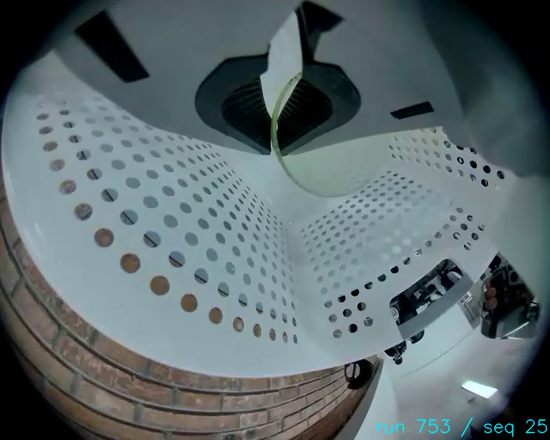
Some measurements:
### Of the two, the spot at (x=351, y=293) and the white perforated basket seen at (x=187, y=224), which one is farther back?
spot at (x=351, y=293)

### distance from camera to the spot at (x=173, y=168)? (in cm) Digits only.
7.9

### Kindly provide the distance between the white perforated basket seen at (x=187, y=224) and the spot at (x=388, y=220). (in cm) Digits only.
20.5

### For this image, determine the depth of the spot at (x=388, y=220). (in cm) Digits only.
13.2

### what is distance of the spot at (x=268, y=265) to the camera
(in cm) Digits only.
12.1

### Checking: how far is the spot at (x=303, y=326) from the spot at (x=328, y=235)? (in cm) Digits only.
12.2

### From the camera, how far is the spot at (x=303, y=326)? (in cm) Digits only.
10.3

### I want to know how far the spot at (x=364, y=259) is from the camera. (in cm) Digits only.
12.5

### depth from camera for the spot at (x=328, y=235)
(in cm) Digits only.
18.1

